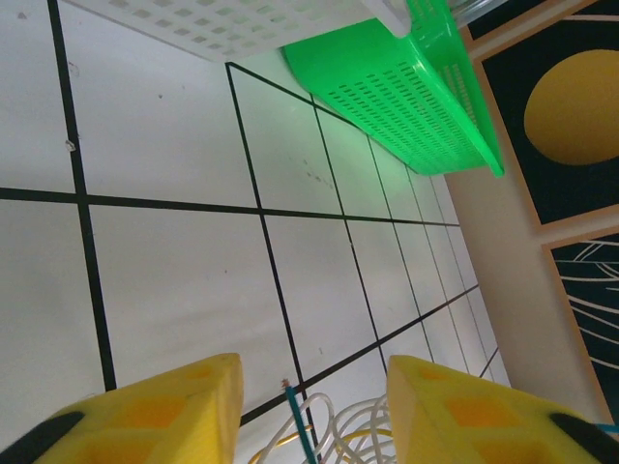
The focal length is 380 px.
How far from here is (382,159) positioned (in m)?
0.417

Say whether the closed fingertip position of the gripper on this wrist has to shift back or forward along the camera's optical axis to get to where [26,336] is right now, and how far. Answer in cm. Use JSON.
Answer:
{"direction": "forward", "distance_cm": 2.1}

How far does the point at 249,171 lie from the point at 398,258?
0.662ft

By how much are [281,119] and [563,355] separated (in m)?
0.606

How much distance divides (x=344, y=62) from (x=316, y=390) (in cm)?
22.1

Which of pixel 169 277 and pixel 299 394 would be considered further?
pixel 299 394

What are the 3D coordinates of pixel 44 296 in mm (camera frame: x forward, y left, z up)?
(121, 84, -20)

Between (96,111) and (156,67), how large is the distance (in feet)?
0.159

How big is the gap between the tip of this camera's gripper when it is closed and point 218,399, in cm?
3.0

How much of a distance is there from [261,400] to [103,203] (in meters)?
0.113

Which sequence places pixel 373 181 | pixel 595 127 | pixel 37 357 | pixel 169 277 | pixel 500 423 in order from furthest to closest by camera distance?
pixel 595 127 > pixel 373 181 > pixel 169 277 > pixel 37 357 > pixel 500 423

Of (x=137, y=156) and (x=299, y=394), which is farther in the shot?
(x=299, y=394)

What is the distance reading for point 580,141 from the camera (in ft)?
1.956

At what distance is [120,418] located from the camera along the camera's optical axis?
0.064m

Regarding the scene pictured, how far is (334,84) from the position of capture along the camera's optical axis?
0.974 ft

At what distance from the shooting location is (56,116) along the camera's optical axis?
142mm

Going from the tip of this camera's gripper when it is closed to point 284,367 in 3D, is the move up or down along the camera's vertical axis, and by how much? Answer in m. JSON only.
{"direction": "down", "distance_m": 0.036}

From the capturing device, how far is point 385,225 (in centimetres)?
36.9

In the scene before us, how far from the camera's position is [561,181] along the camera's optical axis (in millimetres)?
610

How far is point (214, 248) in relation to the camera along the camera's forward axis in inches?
7.29

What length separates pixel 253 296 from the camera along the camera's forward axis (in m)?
0.198

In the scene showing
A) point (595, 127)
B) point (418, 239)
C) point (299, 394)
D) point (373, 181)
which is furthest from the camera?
point (595, 127)

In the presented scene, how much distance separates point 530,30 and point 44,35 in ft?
2.404

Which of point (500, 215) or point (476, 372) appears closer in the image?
point (476, 372)

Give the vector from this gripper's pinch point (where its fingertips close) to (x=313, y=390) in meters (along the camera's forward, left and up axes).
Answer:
(0.120, -0.002, -0.053)

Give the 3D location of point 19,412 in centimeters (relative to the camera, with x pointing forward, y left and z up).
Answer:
(10.8, 8.2, -5.1)

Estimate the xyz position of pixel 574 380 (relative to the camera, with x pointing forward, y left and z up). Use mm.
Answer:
(596, -421, -230)
